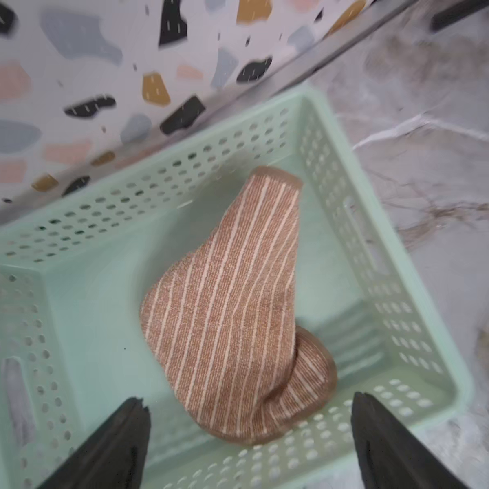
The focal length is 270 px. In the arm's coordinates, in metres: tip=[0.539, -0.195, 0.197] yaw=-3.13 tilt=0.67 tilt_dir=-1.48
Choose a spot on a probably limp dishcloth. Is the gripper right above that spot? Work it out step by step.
Probably limp dishcloth: at (251, 372)
Going straight down, the gripper lands at: (263, 345)
Offset right in the image ≈ -0.011 m
Offset up in the image ≈ -0.022 m
Image right, in the arm's axes = (cos(yaw), sin(yaw)) = (cos(-3.13), sin(-3.13)) = (-1.000, -0.012)
Image up, in the arm's axes = (-sin(yaw), cos(yaw)) = (0.012, -1.000)
Move = offset right * image right + offset up * image up = -0.011 * (-1.000, -0.012) + (-0.022) * (0.012, -1.000) = (0.011, 0.022) m
New position = tip + move = (0.539, -0.195) + (0.011, 0.022) = (0.550, -0.173) m
Distance to move = sqrt(0.011^2 + 0.022^2) = 0.025 m
Lined up (within 0.02 m)? 0.025 >= 0.02, so no
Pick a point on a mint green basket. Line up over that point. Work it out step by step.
Mint green basket: at (52, 282)
Going straight down, the gripper lands at: (263, 345)
Offset right in the image ≈ -0.225 m
Offset up in the image ≈ 0.057 m
Image right, in the arm's axes = (cos(yaw), sin(yaw)) = (cos(-3.13), sin(-3.13)) = (-1.000, -0.012)
Image up, in the arm's axes = (-sin(yaw), cos(yaw)) = (0.012, -1.000)
Move = offset right * image right + offset up * image up = -0.225 * (-1.000, -0.012) + 0.057 * (0.012, -1.000) = (0.226, -0.054) m
New position = tip + move = (0.539, -0.195) + (0.226, -0.054) = (0.765, -0.249) m
Distance to move = sqrt(0.226^2 + (-0.054)^2) = 0.232 m
Lined up to begin with (within 0.02 m)? 0.232 >= 0.02, so no
